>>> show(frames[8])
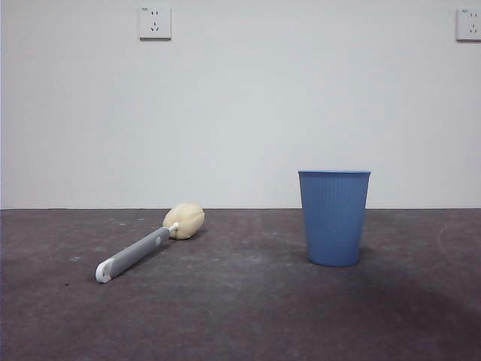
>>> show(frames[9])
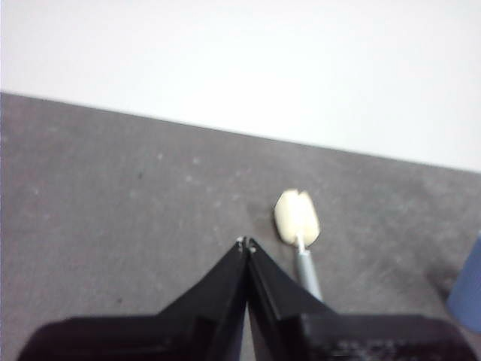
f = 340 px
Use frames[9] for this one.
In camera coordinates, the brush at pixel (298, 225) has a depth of 17.9 in.
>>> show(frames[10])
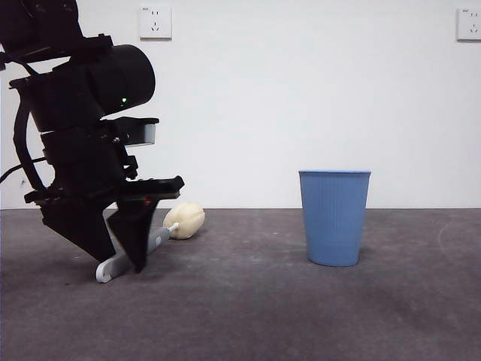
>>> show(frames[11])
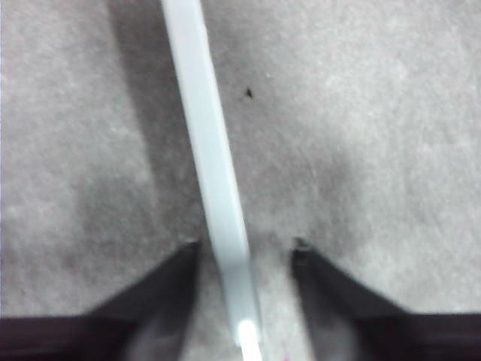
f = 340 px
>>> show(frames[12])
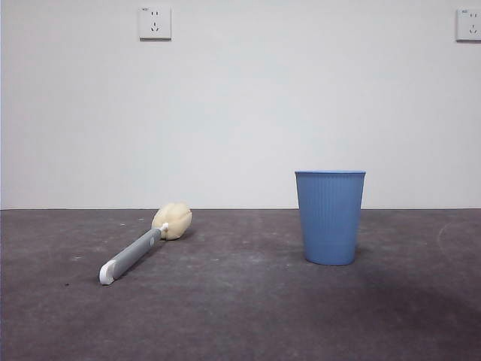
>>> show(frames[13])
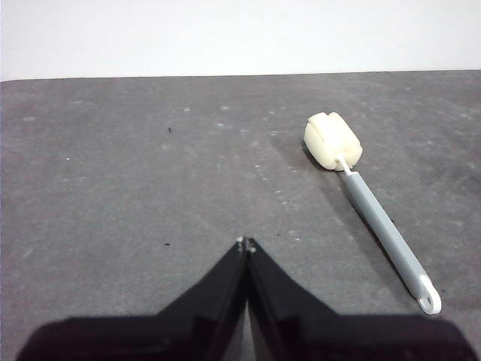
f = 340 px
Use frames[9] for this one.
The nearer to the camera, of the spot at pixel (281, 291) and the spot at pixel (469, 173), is the spot at pixel (281, 291).
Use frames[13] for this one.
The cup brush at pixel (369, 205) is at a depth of 12.8 in.
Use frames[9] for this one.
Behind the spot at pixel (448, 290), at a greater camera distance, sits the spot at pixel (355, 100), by 14.4 in.
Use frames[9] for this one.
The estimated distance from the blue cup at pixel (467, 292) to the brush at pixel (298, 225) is 8.4 in.
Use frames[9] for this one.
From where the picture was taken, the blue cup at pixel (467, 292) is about 16.0 in away.
